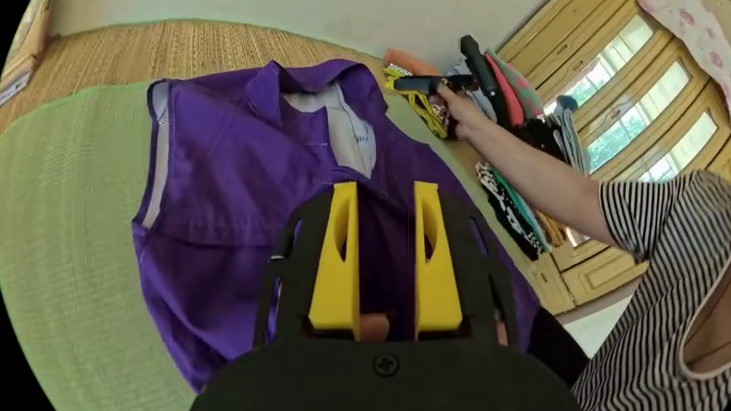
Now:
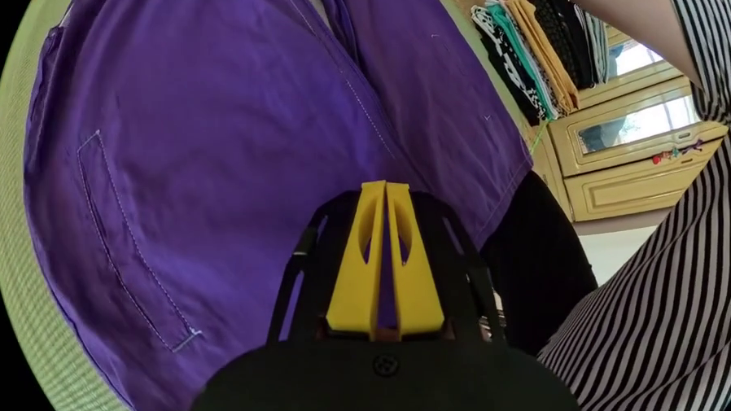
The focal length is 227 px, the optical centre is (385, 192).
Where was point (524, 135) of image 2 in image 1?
[530, 277]
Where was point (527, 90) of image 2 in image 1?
[526, 235]
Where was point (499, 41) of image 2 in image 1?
[502, 197]
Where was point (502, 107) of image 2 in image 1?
[513, 266]
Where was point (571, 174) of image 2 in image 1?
[568, 267]
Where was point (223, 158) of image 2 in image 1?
hidden
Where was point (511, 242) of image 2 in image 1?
hidden
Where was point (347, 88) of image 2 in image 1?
hidden
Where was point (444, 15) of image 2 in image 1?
[467, 199]
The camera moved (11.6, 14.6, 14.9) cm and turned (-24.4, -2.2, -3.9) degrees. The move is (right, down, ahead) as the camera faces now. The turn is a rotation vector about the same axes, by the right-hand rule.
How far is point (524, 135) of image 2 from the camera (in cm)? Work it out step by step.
In image 1: (530, 277)
Lens distortion: too large to triangulate
Depth ≈ 45.7 cm
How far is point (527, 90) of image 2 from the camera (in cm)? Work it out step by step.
In image 1: (526, 235)
Lens distortion: too large to triangulate
Depth ≈ 46.0 cm
